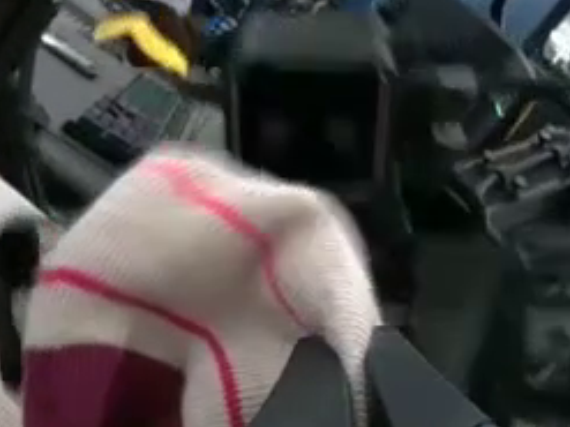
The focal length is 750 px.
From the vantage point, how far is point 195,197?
114 millimetres

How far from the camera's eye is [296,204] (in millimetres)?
114

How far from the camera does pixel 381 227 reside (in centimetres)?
22.3

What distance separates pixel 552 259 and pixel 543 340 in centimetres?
2.4

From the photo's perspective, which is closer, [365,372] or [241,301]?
[365,372]

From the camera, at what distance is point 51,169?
0.88 metres

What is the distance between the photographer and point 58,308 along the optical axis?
11.5 cm

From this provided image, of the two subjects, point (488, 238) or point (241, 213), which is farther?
point (488, 238)

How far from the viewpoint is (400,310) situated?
0.21m

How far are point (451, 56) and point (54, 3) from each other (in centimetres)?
29.6

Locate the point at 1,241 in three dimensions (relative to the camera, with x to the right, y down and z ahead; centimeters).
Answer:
(-8.3, 0.8, 21.4)

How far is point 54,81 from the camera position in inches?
41.66

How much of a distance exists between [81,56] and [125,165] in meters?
0.34

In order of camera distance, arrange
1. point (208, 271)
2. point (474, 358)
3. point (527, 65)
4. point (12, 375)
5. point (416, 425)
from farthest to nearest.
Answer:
point (527, 65) → point (12, 375) → point (474, 358) → point (208, 271) → point (416, 425)

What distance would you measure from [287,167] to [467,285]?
0.07 m

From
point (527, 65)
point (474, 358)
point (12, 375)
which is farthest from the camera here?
point (527, 65)

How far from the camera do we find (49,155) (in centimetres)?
88.2

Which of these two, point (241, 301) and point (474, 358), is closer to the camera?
point (241, 301)

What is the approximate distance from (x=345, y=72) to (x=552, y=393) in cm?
11.1

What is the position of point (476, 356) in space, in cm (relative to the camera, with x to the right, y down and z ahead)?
(5.0, 3.8, 19.6)

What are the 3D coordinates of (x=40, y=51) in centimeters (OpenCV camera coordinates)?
(-37.6, -24.7, 114.3)

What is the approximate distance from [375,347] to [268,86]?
13.2 cm

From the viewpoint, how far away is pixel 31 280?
21.8 centimetres
